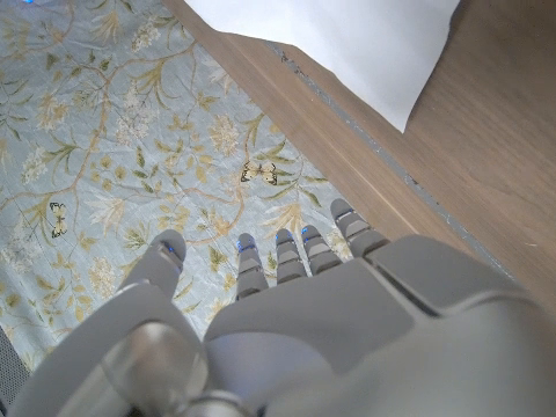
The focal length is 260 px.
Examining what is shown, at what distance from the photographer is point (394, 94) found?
0.635 ft

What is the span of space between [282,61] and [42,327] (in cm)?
75.6

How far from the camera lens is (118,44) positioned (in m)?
0.645

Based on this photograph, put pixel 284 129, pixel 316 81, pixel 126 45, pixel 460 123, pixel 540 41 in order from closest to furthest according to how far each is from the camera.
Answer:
pixel 540 41 → pixel 460 123 → pixel 316 81 → pixel 284 129 → pixel 126 45

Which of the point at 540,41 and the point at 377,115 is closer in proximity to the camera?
the point at 540,41

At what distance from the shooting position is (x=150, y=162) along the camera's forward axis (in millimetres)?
600

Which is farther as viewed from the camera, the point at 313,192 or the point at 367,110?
the point at 313,192

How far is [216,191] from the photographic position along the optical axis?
574mm

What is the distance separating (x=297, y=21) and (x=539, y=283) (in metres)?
0.288

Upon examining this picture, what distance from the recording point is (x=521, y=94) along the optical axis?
130 millimetres

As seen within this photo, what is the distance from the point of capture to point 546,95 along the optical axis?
123mm

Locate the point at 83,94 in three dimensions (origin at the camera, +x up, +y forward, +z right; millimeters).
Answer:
(263, 641, -487)

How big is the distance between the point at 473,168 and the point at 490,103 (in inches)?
2.17

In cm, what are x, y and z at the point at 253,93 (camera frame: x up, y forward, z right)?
(21.9, 54.1, -5.2)

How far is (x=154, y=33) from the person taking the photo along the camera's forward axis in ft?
2.087

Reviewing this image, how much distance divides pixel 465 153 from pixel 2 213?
0.942 metres

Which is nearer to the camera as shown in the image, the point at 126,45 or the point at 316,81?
the point at 316,81

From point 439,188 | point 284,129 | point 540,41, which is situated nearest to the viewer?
point 540,41

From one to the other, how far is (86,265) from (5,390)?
1.002 m

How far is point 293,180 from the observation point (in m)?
0.555

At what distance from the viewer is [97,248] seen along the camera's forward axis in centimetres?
59.6

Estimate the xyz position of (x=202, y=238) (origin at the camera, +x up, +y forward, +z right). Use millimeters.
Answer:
(-60, 569, -169)

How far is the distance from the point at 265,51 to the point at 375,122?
180 mm
